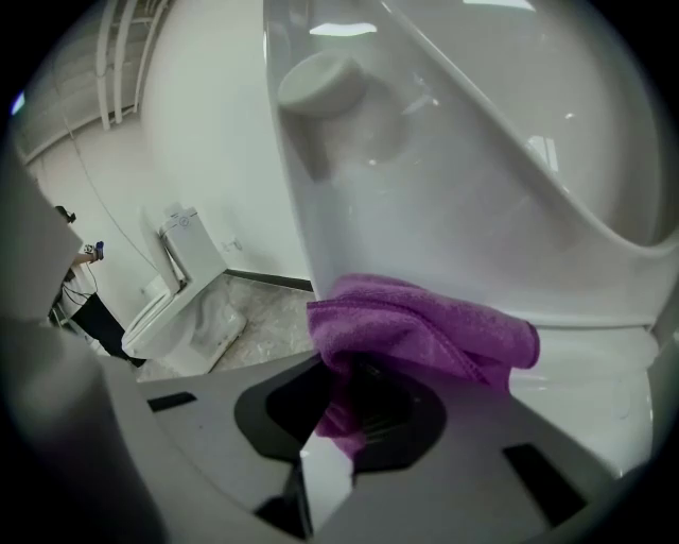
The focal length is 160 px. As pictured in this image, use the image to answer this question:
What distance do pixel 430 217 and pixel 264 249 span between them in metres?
1.040

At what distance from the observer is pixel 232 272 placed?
4.996 feet

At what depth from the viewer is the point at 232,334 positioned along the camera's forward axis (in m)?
0.821

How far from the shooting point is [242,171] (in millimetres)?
659

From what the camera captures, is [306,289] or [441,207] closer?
[441,207]

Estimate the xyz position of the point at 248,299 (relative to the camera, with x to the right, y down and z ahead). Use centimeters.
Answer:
(-73.6, 22.6, 114.9)

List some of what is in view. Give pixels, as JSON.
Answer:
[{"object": "cloth", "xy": [425, 324]}, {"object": "toilet seat", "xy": [601, 372]}]

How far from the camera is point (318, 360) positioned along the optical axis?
3.52 inches

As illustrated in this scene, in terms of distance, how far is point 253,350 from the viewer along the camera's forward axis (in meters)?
0.749

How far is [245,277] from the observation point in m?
1.432

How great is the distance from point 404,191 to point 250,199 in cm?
91.4

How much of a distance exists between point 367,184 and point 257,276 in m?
1.398

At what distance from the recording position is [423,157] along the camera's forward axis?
0.228 feet

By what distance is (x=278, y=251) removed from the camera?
0.909 m

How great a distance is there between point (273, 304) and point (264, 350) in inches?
13.60

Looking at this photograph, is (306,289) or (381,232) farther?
(306,289)

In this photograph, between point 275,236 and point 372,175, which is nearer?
point 372,175

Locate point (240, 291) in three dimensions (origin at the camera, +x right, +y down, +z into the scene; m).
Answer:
(-0.910, 0.190, 1.285)
